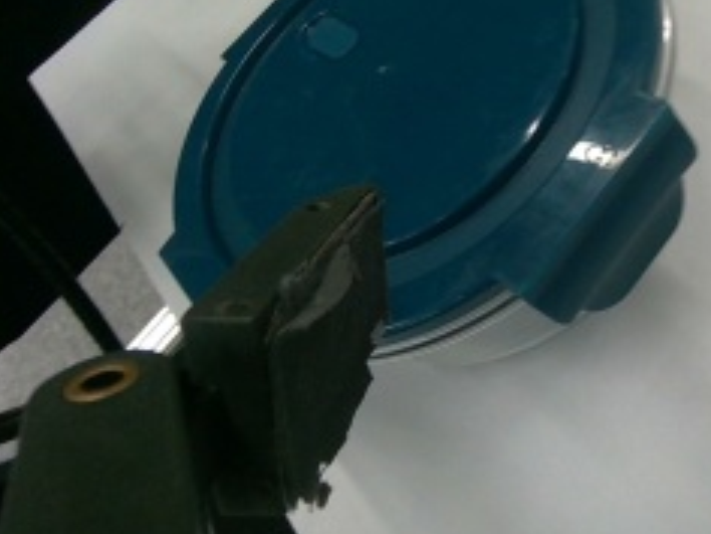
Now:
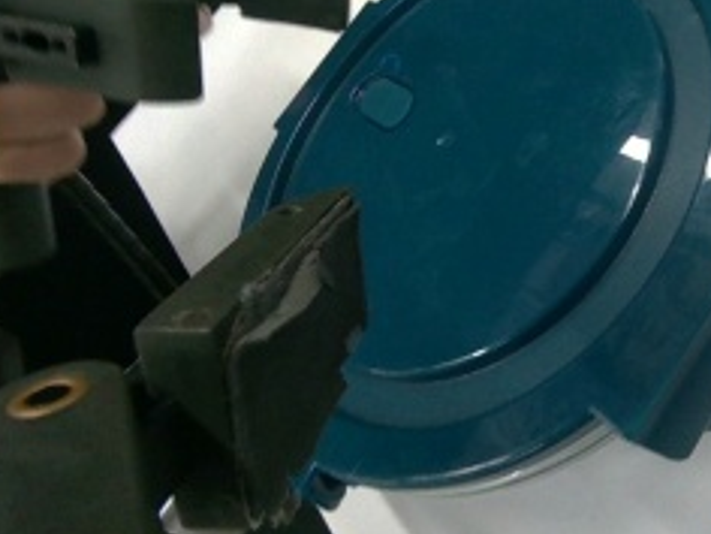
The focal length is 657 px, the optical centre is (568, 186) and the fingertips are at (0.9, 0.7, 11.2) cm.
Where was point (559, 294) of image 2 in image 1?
[475, 190]
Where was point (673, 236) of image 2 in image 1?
[571, 146]
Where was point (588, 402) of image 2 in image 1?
[494, 270]
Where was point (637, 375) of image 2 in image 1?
[534, 247]
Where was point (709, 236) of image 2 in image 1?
[600, 145]
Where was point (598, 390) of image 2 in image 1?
[502, 261]
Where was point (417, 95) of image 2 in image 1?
[362, 32]
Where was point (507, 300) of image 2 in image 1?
[431, 195]
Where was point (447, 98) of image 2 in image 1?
[389, 35]
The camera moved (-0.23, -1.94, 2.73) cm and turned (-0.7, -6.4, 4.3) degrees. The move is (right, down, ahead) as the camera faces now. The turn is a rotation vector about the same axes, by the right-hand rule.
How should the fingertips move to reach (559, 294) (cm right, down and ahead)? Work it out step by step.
Same point in image 1: (475, 190)
Lens distortion: small
With the camera's turn undone = (475, 190) rotated by (0.7, 6.4, -4.3) degrees = (549, 186)
Parallax in y = 186 - 294 = -108 px
Pixels from centre = 186 - 186 = 0 px
Depth = (focal length * move down - pixels from centre * move ahead) / parallax = (657 * (-1.94) - 0 * 2.73) / (-108) = (-1274.58 - 0) / (-108) = -1274.58 / (-108) = 11.8 cm
Right of the camera = (x - centre x) * depth / focal length = (559 - 568) * 11.8 / 657 = -0.2 cm
Down from the camera = (y - centre y) * depth / focal length = (294 - 186) * 11.8 / 657 = 1.9 cm
Offset = (right, down, depth) - fingertips = (-0.2, 1.9, 11.8) - (0.9, 0.7, 11.2) = (-1.1, 1.2, 0.6) cm
Would closing now pinch that exact spot? maybe
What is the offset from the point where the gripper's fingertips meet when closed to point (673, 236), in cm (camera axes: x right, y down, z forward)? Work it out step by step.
Same point in image 1: (571, 146)
Lens distortion: small
With the camera's turn undone = (571, 146) rotated by (0.7, 6.4, -4.3) degrees = (641, 135)
Parallax in y = 135 - 236 = -101 px
Pixels from centre = 135 - 186 = -51 px
Depth = (focal length * move down - pixels from centre * move ahead) / parallax = (657 * (-1.94) - (-51) * 2.73) / (-101) = (-1274.58 - (-139.23)) / (-101) = -1135.35 / (-101) = 11.2 cm
Right of the camera = (x - centre x) * depth / focal length = (673 - 568) * 11.2 / 657 = 1.8 cm
Down from the camera = (y - centre y) * depth / focal length = (236 - 186) * 11.2 / 657 = 0.9 cm
Offset = (right, down, depth) - fingertips = (1.8, 0.9, 11.2) - (0.9, 0.7, 11.2) = (0.9, 0.2, 0.0) cm
Would closing now pinch that exact spot? yes
